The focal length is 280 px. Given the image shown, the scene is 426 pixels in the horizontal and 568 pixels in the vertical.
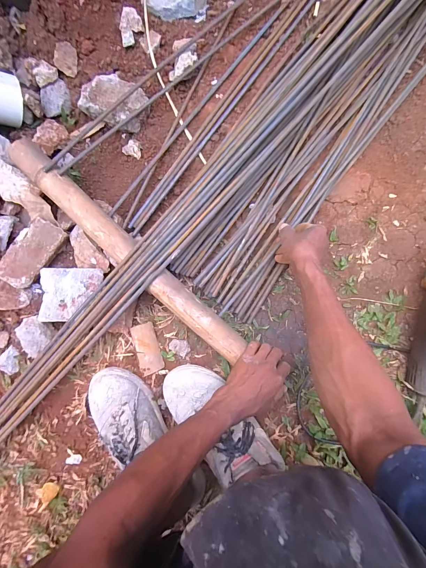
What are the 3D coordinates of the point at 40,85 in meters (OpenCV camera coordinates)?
(-0.327, -0.378, 0.527)

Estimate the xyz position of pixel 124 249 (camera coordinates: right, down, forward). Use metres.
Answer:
(-0.150, -0.058, 0.470)

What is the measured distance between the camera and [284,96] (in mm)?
524

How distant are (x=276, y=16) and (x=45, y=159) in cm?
52.1

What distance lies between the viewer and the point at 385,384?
0.969 feet

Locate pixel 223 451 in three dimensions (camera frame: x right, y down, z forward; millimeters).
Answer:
(16, 254, 420)

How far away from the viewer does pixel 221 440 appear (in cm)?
43.0

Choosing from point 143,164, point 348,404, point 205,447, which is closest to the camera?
point 348,404

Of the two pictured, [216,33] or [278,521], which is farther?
[216,33]

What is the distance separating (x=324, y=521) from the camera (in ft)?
0.450

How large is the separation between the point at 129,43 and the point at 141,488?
0.718 m

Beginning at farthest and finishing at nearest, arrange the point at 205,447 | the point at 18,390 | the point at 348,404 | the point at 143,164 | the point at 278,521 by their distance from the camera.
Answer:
the point at 143,164, the point at 18,390, the point at 205,447, the point at 348,404, the point at 278,521

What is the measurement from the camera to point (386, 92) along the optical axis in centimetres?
52.2

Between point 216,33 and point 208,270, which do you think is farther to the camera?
point 216,33

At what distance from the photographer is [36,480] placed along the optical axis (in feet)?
1.655

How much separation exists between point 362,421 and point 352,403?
19 millimetres

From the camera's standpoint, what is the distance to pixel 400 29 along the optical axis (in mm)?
538

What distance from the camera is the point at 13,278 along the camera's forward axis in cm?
49.5

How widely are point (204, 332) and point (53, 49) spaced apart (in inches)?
23.92

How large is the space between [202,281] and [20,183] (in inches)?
14.60

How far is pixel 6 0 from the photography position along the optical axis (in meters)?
0.521

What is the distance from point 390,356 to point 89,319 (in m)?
0.535

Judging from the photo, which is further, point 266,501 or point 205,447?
point 205,447
